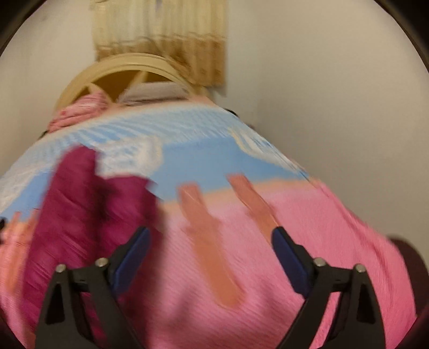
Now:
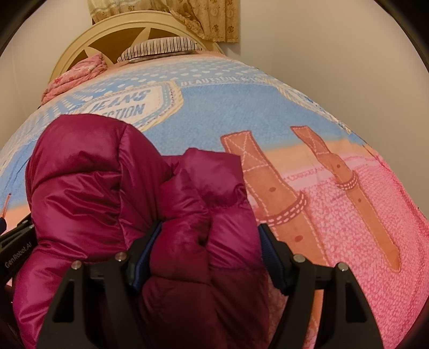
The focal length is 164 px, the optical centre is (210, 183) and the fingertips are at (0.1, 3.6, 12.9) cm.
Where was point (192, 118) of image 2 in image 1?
[166, 172]
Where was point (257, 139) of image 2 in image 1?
[201, 187]
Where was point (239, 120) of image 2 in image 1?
[194, 173]
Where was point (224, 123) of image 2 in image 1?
[185, 176]
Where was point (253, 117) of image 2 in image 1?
[205, 170]
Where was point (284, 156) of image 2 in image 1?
[214, 197]
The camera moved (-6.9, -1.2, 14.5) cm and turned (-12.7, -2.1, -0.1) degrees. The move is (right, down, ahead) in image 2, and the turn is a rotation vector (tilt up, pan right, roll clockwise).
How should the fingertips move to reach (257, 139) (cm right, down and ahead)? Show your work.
In image 1: (201, 187)
Lens distortion: small
With the camera's turn undone = (201, 187) rotated by (12.7, 2.1, 0.1) degrees = (207, 150)
Shift in x = 207 - 257 = -50 px
Pixels from centre = 207 - 210 = -3 px
Depth = (focal length × move right - pixels from centre × move ahead) / shift = (164 × (-6.9) - (-3) × 14.5) / (-50) = (-1131.6 - (-43.5)) / (-50) = -1088.1 / (-50) = 21.8 cm
Right of the camera ≈ 6.7 cm
Down from the camera ≈ -6.2 cm
From the fingertips = (right, down, depth) - fingertips = (6.7, -6.2, 21.8) - (0.1, 3.6, 12.9) = (6.6, -9.8, 8.9) cm
Would closing now pinch that exact spot? no
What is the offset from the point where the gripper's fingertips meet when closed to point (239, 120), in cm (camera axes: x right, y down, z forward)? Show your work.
In image 1: (194, 173)
Lens distortion: small
With the camera's turn undone = (194, 173) rotated by (12.7, 2.1, 0.1) degrees = (200, 135)
Shift in x = 200 - 239 = -39 px
Pixels from centre = 200 - 210 = -10 px
Depth = (focal length × move right - pixels from centre × move ahead) / shift = (164 × (-6.9) - (-10) × 14.5) / (-39) = (-1131.6 - (-145)) / (-39) = -986.6 / (-39) = 25.3 cm
Right of the camera ≈ 4.8 cm
Down from the camera ≈ -10.4 cm
From the fingertips = (right, down, depth) - fingertips = (4.8, -10.4, 25.3) - (0.1, 3.6, 12.9) = (4.7, -14.0, 12.4) cm
Would closing now pinch that exact spot? no
